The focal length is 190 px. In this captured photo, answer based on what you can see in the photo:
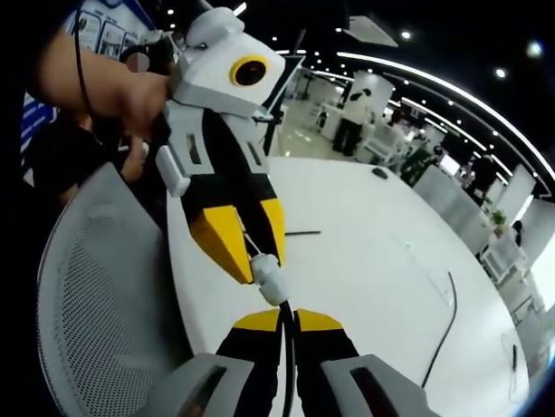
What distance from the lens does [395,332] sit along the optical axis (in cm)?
25.4

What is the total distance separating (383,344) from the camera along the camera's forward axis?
0.232 m

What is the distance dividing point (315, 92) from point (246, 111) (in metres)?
5.755

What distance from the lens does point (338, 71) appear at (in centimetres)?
460.3

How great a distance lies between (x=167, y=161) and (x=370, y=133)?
3290mm

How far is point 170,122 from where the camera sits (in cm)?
9.3

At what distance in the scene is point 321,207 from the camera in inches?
20.03

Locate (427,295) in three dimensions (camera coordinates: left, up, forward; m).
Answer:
(-0.382, -0.217, 0.336)

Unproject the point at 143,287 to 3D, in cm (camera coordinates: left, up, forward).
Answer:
(19.7, -11.3, 21.2)

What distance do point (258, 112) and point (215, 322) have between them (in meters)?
0.603

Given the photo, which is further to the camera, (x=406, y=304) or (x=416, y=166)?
(x=416, y=166)

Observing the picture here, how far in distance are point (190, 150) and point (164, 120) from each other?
0.028 metres

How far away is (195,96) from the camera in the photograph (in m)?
0.099

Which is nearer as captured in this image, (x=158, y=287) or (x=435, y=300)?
(x=158, y=287)

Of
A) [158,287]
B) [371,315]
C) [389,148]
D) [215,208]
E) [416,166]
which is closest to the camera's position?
[215,208]

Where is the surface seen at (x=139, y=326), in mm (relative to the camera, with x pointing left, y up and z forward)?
(183, -152, 166)

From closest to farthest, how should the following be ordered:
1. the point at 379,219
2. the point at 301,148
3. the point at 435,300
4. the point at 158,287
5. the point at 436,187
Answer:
the point at 158,287 < the point at 435,300 < the point at 379,219 < the point at 436,187 < the point at 301,148

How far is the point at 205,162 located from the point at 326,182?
578 mm

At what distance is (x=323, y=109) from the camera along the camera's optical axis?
3955 mm

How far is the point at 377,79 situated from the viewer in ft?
12.815

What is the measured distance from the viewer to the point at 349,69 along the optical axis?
14.494ft

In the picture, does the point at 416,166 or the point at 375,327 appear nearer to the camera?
the point at 375,327

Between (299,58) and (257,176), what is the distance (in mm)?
560
